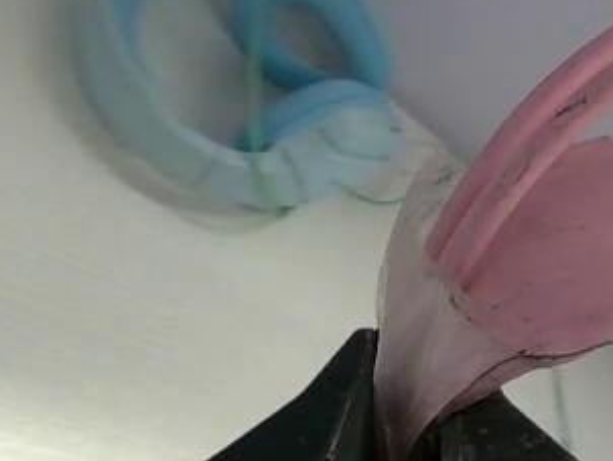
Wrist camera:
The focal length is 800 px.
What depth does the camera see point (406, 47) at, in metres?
0.634 metres.
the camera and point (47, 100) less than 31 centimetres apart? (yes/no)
No.
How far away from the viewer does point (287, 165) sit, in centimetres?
46.4 centimetres.
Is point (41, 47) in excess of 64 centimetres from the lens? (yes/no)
No.
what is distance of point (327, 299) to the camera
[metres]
0.538 metres.
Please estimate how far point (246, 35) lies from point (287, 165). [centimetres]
13.0 centimetres.
